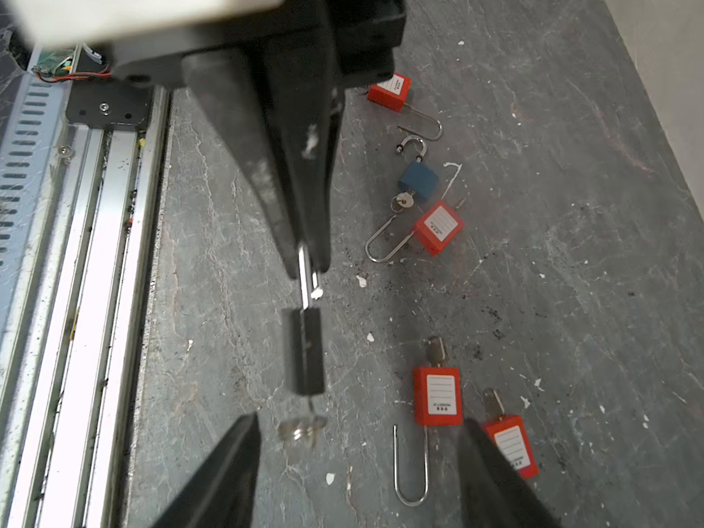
To put a marker next to the metal base rail near (86,238) on the side farthest from the blue padlock near (418,182), should it go on the right or left of the metal base rail near (86,238) in the photo? Answer: Left
To move the metal base rail near (86,238) toward the middle of the image, do I slide it left or right? Answer: Right
